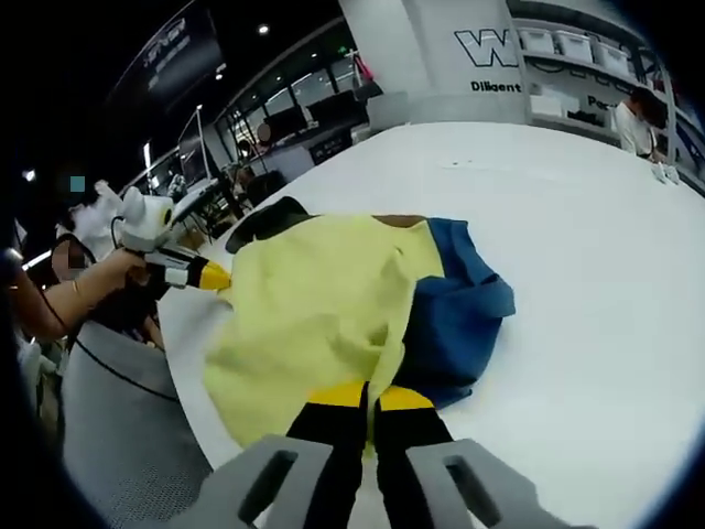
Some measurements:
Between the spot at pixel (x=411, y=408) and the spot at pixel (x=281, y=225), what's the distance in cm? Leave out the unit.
37.2
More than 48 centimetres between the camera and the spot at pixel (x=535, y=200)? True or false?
False
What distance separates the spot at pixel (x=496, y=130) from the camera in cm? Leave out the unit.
58.8
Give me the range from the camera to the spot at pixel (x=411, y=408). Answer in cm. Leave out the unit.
8.2
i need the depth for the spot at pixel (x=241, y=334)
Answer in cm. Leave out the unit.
19.4
